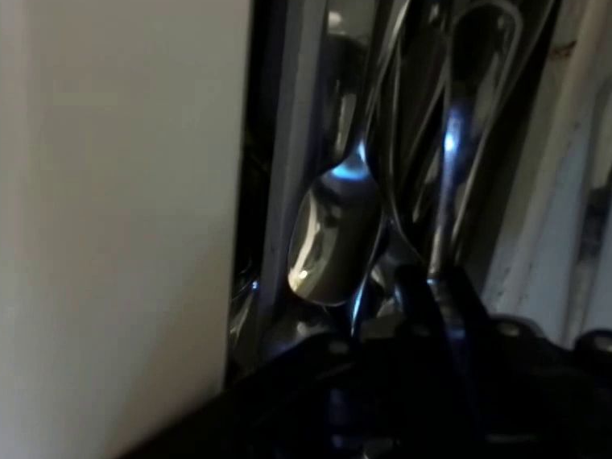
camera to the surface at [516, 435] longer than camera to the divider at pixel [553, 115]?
no
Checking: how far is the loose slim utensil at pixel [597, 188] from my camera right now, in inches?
roughly 7.0 inches
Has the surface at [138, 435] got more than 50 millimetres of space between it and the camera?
yes
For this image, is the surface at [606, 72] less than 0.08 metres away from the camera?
no
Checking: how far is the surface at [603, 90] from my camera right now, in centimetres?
roughly 17.0 centimetres
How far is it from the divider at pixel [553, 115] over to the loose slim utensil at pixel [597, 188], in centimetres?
roughly 3.1 centimetres
